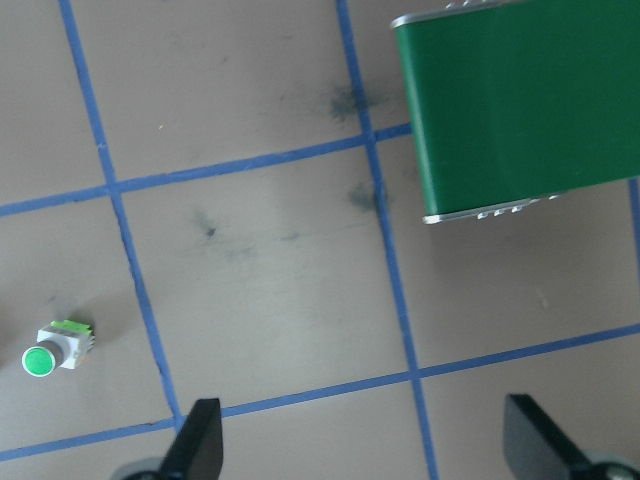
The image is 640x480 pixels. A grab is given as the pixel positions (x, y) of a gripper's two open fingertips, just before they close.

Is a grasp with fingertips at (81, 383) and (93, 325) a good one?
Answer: No

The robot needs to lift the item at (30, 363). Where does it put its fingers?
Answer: [[34, 320], [80, 377]]

